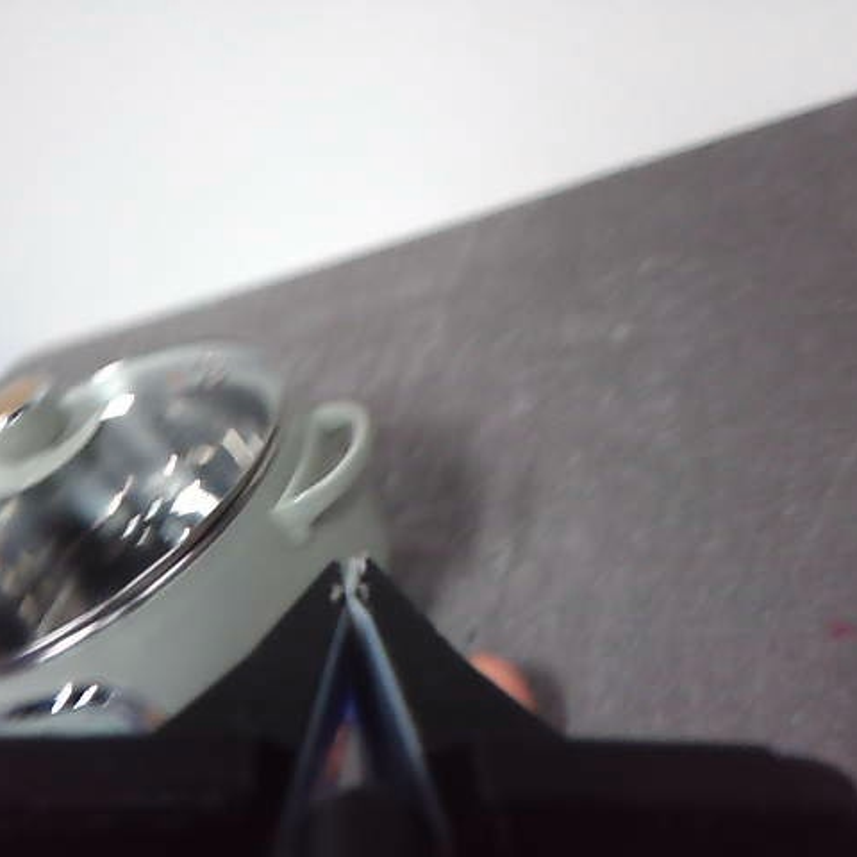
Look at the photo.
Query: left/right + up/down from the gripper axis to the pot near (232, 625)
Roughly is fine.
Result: It's 0.05 m left and 0.13 m down in the gripper's frame.
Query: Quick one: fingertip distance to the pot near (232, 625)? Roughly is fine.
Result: I'd put it at 0.22 m.
